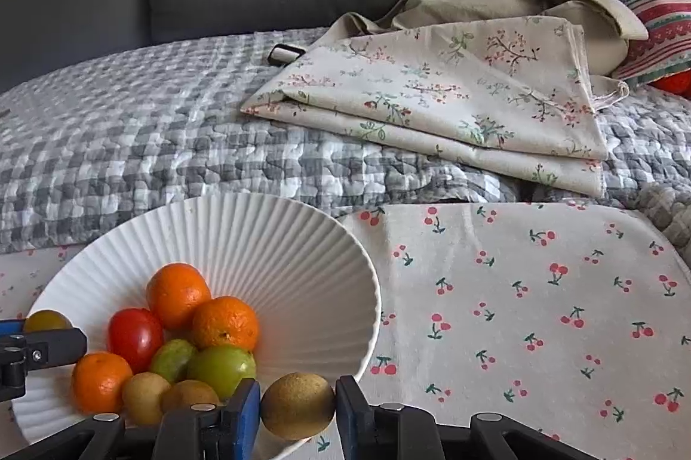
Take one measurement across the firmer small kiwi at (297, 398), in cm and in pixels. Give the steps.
True size ≈ 2.0 cm
Endpoints: (297, 373), (297, 440)
Size in the image = 440 - 373 = 67 px
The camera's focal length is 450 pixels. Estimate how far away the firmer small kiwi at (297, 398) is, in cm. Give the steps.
Depth = focal length · true size / size in the image = 450 · 2.0 / 67 = 13.4 cm
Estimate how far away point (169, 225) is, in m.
0.307
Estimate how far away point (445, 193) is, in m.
0.291
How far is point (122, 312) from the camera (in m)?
0.240
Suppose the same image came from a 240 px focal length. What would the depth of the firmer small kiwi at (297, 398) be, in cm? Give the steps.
Depth = focal length · true size / size in the image = 240 · 2.0 / 67 = 7.2 cm
